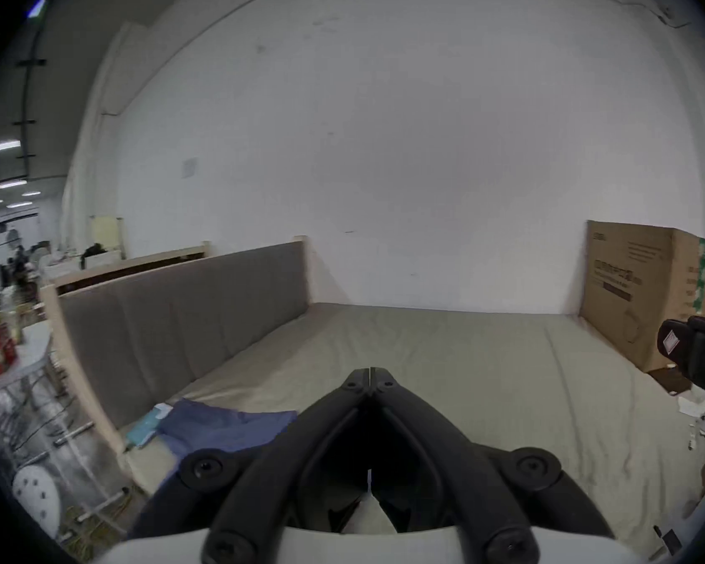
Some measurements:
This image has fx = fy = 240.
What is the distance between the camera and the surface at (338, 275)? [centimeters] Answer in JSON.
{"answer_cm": 128.4}
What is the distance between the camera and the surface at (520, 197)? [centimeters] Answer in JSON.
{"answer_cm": 87.8}
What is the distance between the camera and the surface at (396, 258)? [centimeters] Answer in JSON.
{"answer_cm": 115.5}
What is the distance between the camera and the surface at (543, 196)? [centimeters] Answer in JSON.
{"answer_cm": 83.1}
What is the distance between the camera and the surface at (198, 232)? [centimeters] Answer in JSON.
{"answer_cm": 159.4}
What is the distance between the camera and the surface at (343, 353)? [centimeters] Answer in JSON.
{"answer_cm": 79.5}
